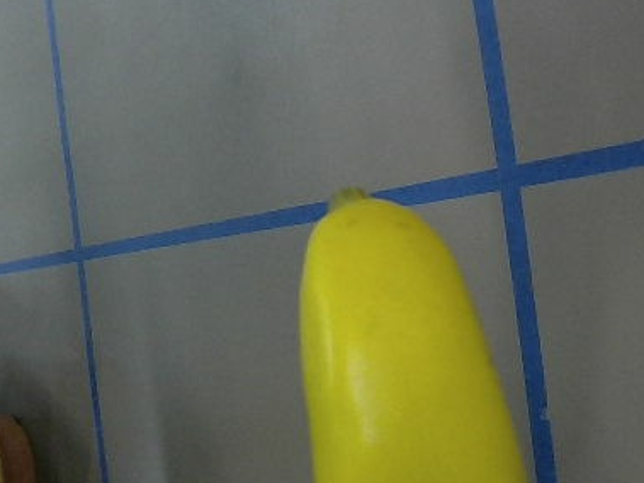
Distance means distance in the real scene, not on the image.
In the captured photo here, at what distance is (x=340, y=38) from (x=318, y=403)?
295 mm

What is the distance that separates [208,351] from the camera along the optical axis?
1.687 feet

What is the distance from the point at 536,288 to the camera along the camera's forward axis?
1.089ft

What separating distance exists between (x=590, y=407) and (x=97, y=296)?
1.343ft

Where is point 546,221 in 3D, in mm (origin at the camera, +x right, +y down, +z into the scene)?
(95, -8, 326)

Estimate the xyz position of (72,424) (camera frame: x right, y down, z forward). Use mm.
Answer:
(-205, 150, 663)

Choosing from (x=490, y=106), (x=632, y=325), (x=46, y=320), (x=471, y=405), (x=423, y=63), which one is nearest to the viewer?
(x=471, y=405)

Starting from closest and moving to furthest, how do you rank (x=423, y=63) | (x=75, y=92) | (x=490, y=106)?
(x=490, y=106) → (x=423, y=63) → (x=75, y=92)

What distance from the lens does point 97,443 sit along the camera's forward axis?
2.073ft

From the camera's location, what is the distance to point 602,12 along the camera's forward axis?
300 mm

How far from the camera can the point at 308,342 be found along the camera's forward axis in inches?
5.97

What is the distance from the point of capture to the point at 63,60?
62.3cm

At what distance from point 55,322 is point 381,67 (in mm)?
408

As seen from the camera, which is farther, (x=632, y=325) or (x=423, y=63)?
(x=423, y=63)

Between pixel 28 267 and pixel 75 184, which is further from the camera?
pixel 28 267

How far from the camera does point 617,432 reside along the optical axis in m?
0.31

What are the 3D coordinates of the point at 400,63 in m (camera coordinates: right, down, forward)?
(0.038, -0.086, 0.377)

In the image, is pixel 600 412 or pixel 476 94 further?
pixel 476 94

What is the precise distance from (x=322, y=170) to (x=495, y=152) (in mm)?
111

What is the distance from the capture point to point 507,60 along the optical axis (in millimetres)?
333

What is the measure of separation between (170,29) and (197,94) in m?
0.05

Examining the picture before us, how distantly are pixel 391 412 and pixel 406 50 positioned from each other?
27.1 cm

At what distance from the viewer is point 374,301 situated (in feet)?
0.47
